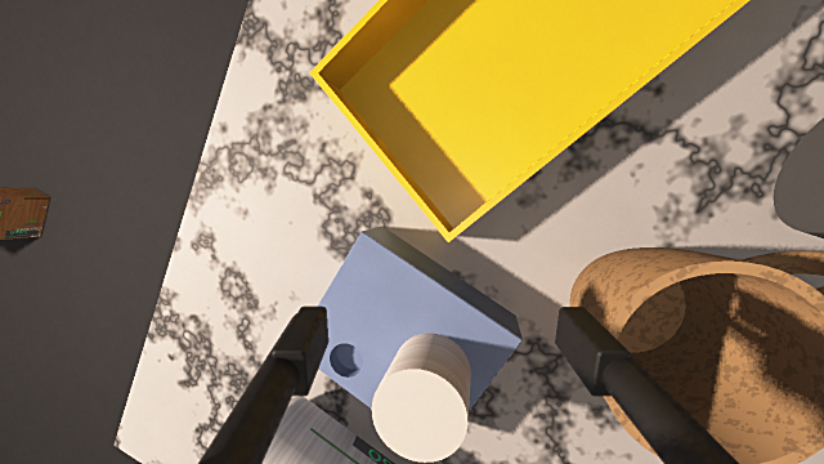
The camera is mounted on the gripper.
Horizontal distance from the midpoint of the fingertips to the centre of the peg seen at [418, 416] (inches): 2.1
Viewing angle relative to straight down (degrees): 13
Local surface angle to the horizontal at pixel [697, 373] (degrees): 83
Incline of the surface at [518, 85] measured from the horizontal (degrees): 0
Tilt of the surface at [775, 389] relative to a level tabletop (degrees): 89
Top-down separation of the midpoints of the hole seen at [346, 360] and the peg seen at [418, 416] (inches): 1.9
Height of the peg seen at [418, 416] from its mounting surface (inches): 1.5
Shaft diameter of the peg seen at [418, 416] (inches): 1.6
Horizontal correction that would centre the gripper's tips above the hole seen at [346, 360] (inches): 3.1
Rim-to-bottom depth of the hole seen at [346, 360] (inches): 0.4
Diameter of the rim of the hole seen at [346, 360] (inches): 0.8
